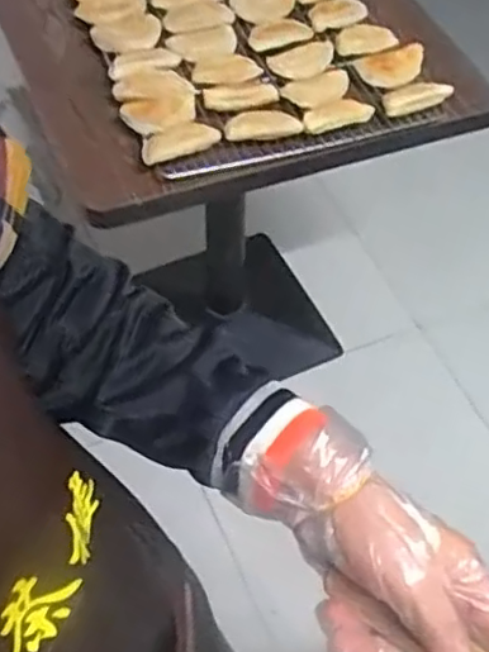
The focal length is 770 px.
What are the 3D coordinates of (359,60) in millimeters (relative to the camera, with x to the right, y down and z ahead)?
(158, -363, 1064)

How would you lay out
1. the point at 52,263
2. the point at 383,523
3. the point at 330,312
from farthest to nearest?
the point at 330,312, the point at 52,263, the point at 383,523

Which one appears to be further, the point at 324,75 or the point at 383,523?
the point at 324,75

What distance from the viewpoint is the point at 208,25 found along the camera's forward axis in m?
1.097

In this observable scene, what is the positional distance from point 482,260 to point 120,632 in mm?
1684

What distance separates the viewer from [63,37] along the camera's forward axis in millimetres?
1128

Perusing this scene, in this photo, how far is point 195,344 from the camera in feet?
1.332

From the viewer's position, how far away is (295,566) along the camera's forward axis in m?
1.353

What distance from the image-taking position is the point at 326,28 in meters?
1.109

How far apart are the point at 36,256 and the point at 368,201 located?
1.669 meters

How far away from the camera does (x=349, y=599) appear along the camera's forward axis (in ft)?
1.222

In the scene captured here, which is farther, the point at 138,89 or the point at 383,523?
the point at 138,89

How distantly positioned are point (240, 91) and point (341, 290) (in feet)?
3.109

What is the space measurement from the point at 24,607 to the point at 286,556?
1.122 m

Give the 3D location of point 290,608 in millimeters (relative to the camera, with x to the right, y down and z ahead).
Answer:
(82, 504, 1339)

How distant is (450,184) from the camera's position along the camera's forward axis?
1.954m

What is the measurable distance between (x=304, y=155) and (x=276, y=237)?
0.970 m

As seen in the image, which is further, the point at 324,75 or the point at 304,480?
the point at 324,75

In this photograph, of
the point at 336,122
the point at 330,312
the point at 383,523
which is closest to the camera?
the point at 383,523

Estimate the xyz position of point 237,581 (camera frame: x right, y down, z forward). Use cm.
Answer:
(-1.2, 45.8, 135.2)

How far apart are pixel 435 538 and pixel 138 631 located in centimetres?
16.2

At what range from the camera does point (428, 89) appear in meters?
1.025

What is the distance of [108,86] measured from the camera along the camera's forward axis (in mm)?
1041
